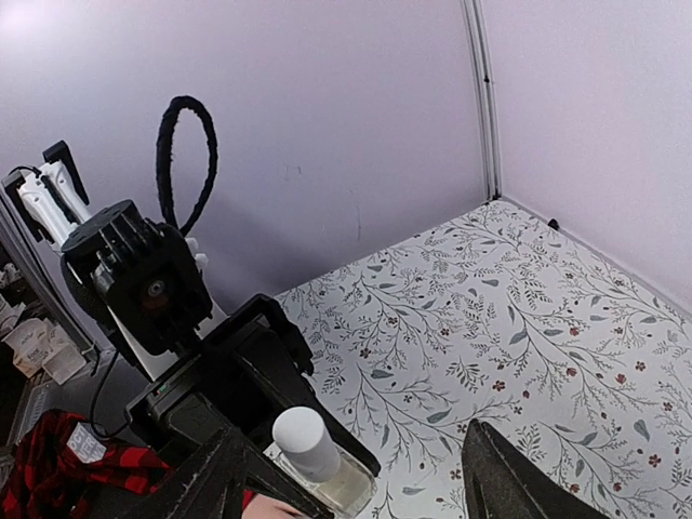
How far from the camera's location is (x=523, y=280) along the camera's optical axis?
23.06 inches

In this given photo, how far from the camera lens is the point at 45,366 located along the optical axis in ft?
1.990

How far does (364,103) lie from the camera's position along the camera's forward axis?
0.669 m

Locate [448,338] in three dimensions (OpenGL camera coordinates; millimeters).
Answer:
(151, -122, -532)

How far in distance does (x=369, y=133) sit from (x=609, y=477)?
691 mm

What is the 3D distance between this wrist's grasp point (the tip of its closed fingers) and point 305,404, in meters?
0.052

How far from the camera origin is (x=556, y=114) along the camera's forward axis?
57.7cm

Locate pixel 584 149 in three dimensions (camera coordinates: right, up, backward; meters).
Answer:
(0.425, 0.193, -0.550)

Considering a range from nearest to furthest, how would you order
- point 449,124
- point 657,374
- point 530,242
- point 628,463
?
point 628,463 < point 657,374 < point 530,242 < point 449,124

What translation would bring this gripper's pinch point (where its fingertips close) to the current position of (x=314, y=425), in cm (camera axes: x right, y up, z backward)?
(-1.1, 0.5, -0.4)

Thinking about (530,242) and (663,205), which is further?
(530,242)

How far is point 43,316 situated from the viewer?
0.735 meters

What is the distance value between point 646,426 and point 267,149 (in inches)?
28.93

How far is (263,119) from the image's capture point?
620mm

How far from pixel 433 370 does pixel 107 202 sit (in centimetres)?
62.5

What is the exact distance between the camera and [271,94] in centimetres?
60.3

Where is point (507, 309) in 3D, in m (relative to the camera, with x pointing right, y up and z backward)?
(0.254, -0.083, -0.545)

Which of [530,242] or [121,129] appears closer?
[121,129]

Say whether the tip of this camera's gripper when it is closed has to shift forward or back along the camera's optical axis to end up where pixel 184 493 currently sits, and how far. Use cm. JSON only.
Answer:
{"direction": "back", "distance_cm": 3.3}

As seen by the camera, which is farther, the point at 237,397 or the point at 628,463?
the point at 628,463

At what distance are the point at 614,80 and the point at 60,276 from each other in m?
1.065

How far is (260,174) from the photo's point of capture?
2.189 ft

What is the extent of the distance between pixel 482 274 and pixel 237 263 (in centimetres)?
47.7

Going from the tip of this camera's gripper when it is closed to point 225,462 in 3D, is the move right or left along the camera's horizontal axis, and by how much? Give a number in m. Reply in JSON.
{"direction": "left", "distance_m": 0.031}

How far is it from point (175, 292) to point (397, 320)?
49.7 centimetres

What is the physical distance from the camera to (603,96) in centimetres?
45.8

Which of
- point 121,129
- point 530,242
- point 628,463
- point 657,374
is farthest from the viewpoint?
point 530,242
